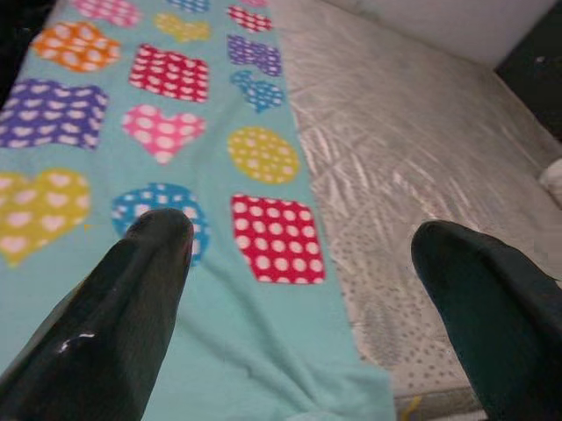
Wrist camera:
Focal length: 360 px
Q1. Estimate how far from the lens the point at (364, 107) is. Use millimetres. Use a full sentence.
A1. The point at (364, 107) lies at roughly 940 mm from the camera.

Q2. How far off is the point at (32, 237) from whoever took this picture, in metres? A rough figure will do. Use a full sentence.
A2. The z-distance from the camera to the point at (32, 237) is 0.38 m.

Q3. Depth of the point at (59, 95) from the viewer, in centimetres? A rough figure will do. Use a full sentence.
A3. From where the picture was taken, the point at (59, 95) is about 52 cm away.

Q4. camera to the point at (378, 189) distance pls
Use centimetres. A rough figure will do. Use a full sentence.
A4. The point at (378, 189) sits 74 cm from the camera.

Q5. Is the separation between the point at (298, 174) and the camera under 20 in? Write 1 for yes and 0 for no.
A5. 0

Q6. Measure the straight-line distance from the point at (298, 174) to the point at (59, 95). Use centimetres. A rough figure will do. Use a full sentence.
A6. The point at (298, 174) and the point at (59, 95) sit about 39 cm from each other.

